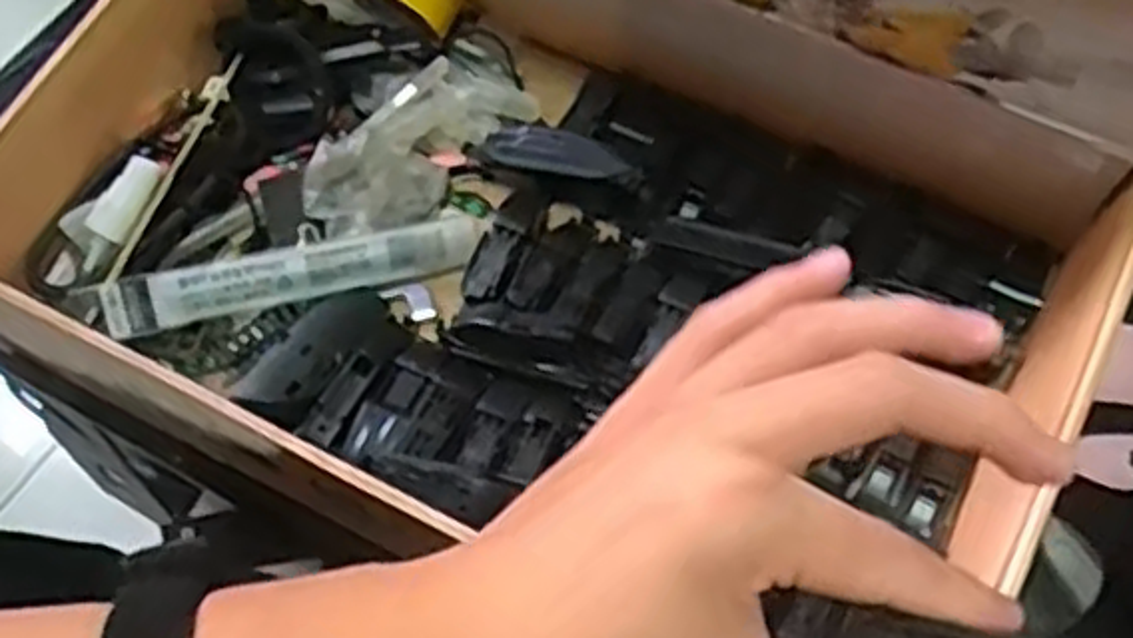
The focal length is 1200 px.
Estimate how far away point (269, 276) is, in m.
0.525
